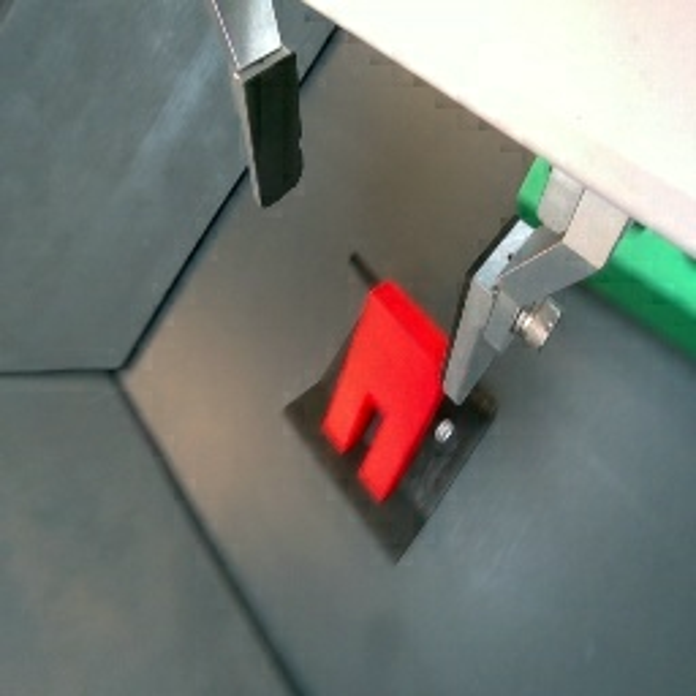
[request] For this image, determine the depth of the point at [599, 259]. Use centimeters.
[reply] 9.0 cm
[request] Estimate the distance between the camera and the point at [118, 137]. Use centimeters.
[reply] 38.3 cm
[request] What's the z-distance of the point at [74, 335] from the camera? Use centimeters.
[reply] 41.3 cm
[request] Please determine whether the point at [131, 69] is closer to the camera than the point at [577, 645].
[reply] no
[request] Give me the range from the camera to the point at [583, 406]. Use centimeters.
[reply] 29.8 cm
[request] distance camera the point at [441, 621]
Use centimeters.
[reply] 30.8 cm
